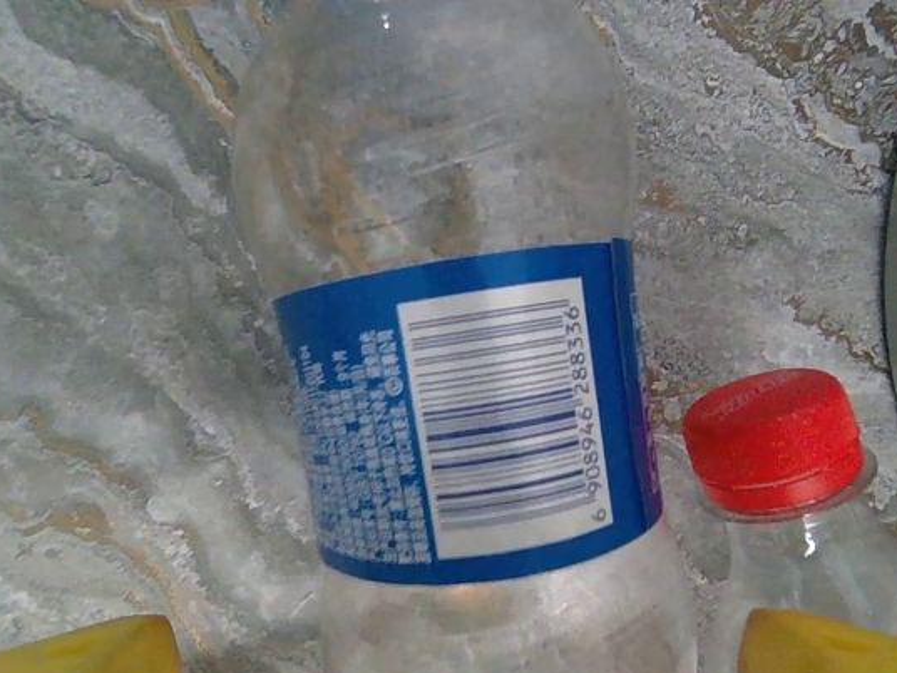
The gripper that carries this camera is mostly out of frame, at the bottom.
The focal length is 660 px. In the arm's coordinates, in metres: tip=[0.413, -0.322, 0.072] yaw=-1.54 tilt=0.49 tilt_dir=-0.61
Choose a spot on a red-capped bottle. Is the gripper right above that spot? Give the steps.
Red-capped bottle: at (773, 439)
Where the gripper would land: (455, 649)
Gap right in the image ≈ 0.061 m
Gap up in the image ≈ 0.026 m
Image right, in the arm's axes = (cos(yaw), sin(yaw)) = (cos(-1.54), sin(-1.54)) = (0.031, -1.000)
Image up, in the arm's axes = (-sin(yaw), cos(yaw)) = (1.000, 0.031)
Move = gap right * image right + gap up * image up = 0.061 * (0.031, -1.000) + 0.026 * (1.000, 0.031) = (0.028, -0.060) m
Target = tip + move = (0.413, -0.322) + (0.028, -0.060) = (0.441, -0.382) m
Length of the move = sqrt(0.028^2 + (-0.060)^2) = 0.066 m
Lined up (within 0.02 m)? 0.066 >= 0.02, so no
